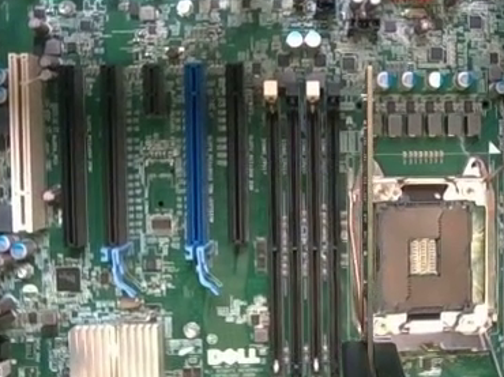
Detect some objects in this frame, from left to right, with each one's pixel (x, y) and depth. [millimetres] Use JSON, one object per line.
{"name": "white expansion slot", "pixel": [25, 89], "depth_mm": 255}
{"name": "black memory slot", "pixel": [72, 125], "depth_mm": 264}
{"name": "black memory slot", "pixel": [113, 134], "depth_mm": 268}
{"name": "black expansion slot", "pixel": [155, 101], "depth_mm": 264}
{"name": "blue expansion slot", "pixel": [199, 249], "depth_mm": 263}
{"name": "black expansion slot", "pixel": [234, 83], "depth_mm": 268}
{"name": "black memory slot", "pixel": [274, 174], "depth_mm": 274}
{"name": "black memory slot", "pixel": [313, 168], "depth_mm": 275}

